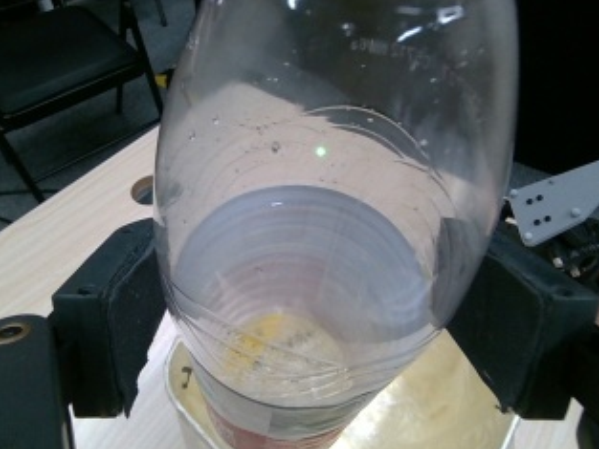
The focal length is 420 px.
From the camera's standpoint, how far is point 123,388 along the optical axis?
0.072m

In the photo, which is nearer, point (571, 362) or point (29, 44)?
point (571, 362)

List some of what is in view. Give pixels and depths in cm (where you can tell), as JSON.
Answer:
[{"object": "bin", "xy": [444, 417], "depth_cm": 32.1}, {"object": "bottle", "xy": [322, 234]}]

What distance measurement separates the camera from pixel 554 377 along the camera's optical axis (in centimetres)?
7.5

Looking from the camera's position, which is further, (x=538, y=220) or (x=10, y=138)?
(x=10, y=138)

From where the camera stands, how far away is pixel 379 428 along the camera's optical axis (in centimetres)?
32.8

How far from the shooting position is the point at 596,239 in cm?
31.4

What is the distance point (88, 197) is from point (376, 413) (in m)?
0.382

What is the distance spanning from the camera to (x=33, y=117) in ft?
3.136

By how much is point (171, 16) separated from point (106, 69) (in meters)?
1.090

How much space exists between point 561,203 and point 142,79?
166.5 cm

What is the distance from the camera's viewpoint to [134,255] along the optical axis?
3.12 inches

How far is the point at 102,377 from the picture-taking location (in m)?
0.069

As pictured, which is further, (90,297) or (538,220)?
(538,220)

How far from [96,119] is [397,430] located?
4.967 ft

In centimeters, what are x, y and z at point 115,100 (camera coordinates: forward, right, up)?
(149.4, -68.3, 46.3)

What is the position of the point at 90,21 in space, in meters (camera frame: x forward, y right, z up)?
(1.140, -0.596, 0.580)

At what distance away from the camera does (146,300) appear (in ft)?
0.266
